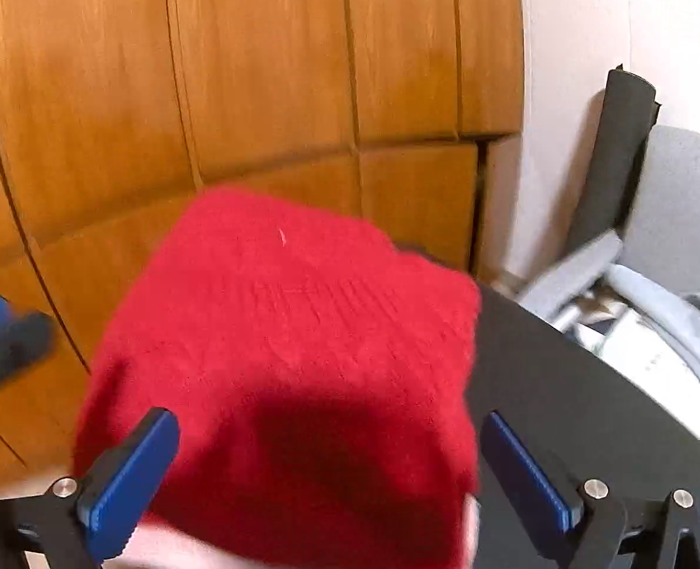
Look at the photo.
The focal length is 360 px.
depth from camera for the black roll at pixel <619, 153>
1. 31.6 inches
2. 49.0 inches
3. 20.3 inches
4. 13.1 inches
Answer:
1
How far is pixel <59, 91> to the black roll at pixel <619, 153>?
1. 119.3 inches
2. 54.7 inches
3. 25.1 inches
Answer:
2
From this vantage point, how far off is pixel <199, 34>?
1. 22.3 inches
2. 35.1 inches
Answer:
1
